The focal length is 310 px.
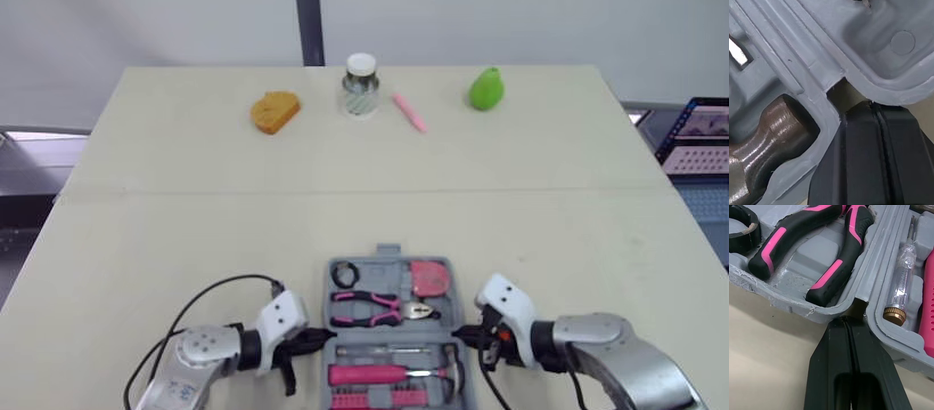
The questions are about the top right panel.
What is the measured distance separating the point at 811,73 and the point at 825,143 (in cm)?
2.2

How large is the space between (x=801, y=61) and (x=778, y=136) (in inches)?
0.97

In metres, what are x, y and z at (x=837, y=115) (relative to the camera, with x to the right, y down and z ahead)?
(0.002, 0.004, 0.092)

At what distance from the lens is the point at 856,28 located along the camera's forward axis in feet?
0.318

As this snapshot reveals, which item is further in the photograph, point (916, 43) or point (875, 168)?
point (916, 43)

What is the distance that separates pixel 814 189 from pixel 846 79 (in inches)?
1.42

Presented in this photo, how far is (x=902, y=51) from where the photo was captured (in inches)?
3.93

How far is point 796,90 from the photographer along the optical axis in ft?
0.316

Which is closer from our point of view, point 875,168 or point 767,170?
point 875,168

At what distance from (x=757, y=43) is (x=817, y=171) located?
1.99 inches

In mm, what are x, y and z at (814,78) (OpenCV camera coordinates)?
(-5, -7, 95)

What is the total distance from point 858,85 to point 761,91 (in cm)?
3.6

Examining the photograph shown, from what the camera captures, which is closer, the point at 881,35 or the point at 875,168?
the point at 875,168

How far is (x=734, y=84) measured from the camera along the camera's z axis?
110 mm

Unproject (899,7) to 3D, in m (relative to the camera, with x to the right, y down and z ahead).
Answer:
(0.022, -0.031, 0.100)

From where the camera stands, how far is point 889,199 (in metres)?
0.061

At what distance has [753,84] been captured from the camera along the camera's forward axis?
0.358ft

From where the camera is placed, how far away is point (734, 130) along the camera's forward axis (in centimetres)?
11.2

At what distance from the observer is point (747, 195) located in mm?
99

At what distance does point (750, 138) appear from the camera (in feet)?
0.343
